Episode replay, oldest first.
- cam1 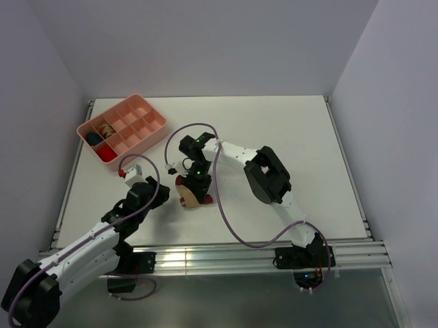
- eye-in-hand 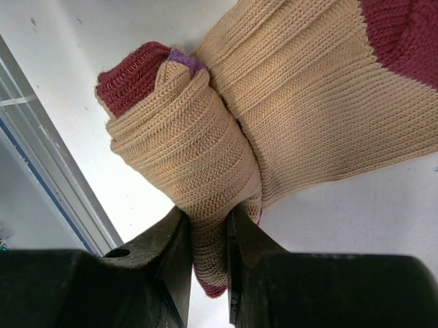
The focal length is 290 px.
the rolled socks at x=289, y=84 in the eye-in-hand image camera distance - 9.7 cm.
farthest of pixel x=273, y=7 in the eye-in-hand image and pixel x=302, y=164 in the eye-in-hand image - Pixel x=302, y=164 in the eye-in-hand image.
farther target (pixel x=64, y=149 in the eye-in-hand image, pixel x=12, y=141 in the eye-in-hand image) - Pixel x=12, y=141 in the eye-in-hand image.
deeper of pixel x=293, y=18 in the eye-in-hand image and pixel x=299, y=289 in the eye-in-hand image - Pixel x=293, y=18 in the eye-in-hand image.
